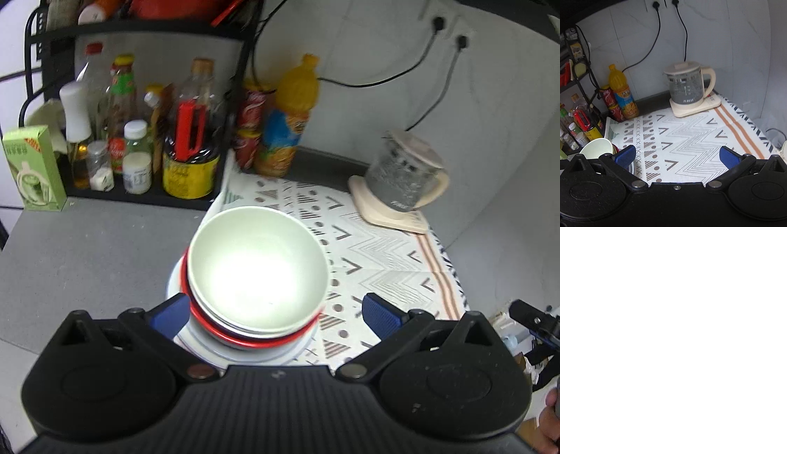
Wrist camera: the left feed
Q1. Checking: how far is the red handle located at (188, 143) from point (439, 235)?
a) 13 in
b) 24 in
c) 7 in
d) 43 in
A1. d) 43 in

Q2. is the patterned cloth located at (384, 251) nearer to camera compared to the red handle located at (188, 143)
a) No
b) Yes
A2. a) No

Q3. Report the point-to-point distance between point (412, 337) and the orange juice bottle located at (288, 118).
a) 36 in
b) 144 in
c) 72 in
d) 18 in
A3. d) 18 in

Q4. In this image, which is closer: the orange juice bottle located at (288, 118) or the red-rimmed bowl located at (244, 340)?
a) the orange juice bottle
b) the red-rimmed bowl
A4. b) the red-rimmed bowl

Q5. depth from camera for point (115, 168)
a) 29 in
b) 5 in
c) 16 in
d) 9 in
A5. c) 16 in

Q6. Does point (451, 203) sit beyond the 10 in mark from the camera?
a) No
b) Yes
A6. b) Yes

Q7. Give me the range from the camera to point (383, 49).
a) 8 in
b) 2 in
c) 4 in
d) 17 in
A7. d) 17 in

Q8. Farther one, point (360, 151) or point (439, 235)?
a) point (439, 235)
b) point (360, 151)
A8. a) point (439, 235)

